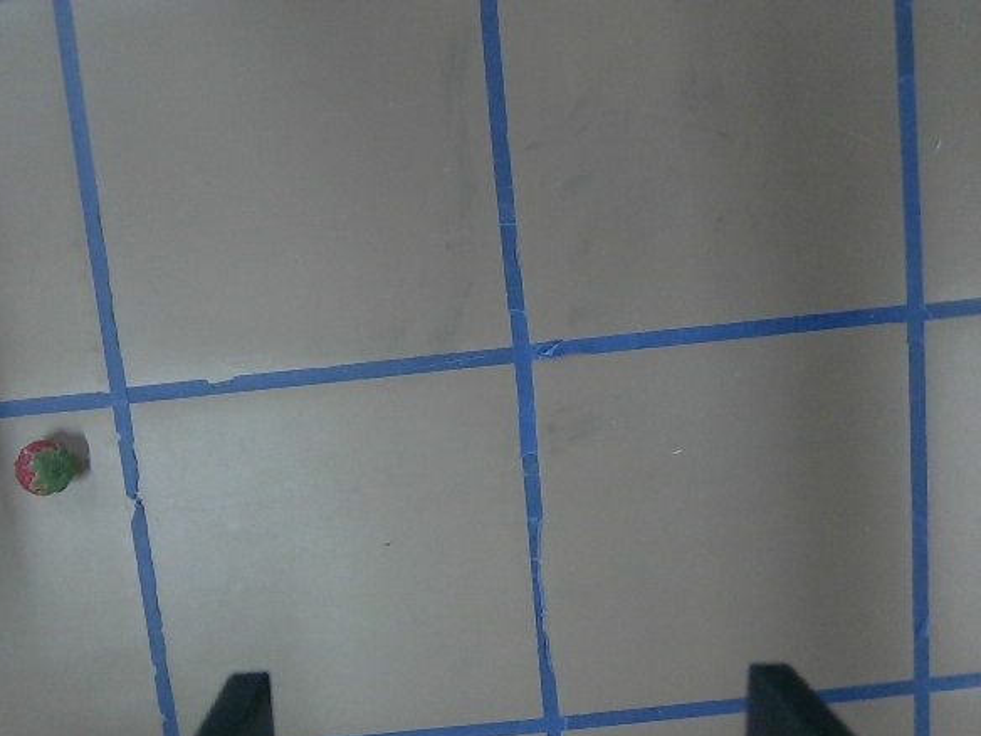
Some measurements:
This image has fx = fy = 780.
does the strawberry fall within 300 mm of gripper tips
No

